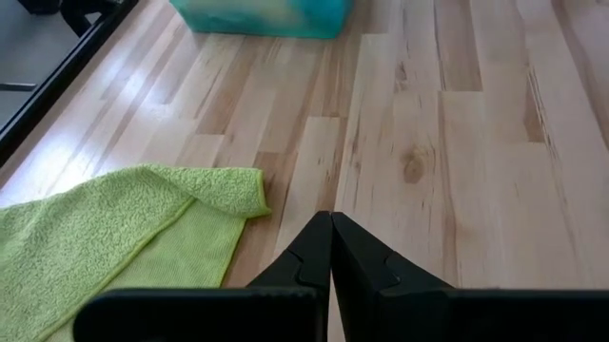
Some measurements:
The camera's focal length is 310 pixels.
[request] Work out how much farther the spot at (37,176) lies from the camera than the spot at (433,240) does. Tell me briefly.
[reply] Looks like 4.3 inches.
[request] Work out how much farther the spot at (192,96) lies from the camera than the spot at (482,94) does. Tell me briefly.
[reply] Looks like 2.8 inches.
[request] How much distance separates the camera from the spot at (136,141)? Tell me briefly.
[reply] About 14.0 inches.
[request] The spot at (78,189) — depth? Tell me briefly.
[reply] I'd say 12.5 inches.
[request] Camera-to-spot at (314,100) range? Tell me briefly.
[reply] 13.5 inches or so.
